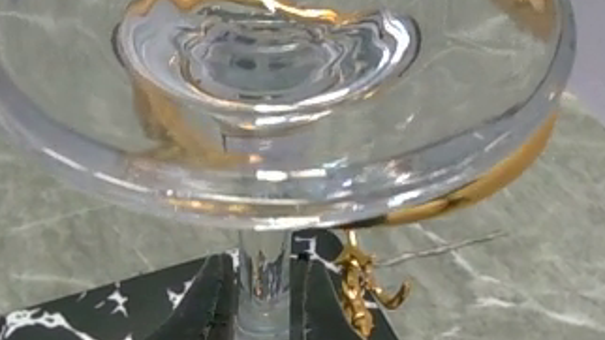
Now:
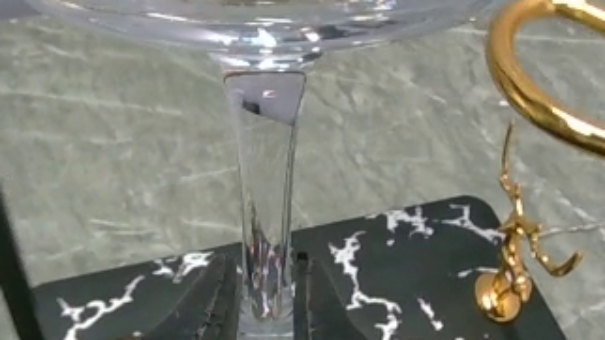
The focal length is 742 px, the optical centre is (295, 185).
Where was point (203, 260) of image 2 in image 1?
[29, 318]
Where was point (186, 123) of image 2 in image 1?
[19, 168]
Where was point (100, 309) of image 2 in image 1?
out of view
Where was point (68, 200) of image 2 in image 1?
out of view
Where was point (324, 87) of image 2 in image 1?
hidden
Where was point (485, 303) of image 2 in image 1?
out of view
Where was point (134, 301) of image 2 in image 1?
out of view
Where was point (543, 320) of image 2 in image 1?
out of view
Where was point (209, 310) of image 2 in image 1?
on the gripper
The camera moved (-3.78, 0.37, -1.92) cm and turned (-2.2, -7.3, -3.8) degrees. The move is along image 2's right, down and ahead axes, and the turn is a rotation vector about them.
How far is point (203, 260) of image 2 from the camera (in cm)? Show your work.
Match in image 1: (29, 318)
Lens distortion: small
With the camera's turn undone = (29, 318) rotated by (2.2, 7.3, 3.8) degrees = (126, 270)
Parallax in x = 126 - 203 = -77 px
Pixels from centre = 126 - 295 = -169 px
Depth = (focal length * move right - pixels from centre * move ahead) / parallax = (742 * (-3.78) - (-169) * (-1.92)) / (-77) = (-2804.76 - 324.48) / (-77) = -3129.24 / (-77) = 40.6 cm
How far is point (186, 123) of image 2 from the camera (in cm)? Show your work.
Match in image 1: (19, 168)
Lens distortion: small
With the camera's turn undone = (19, 168) rotated by (2.2, 7.3, 3.8) degrees = (124, 126)
Parallax in x = 124 - 186 = -62 px
Pixels from centre = 124 - 295 = -171 px
Depth = (focal length * move right - pixels from centre * move ahead) / parallax = (742 * (-3.78) - (-171) * (-1.92)) / (-62) = (-2804.76 - 328.32) / (-62) = -3133.08 / (-62) = 50.5 cm
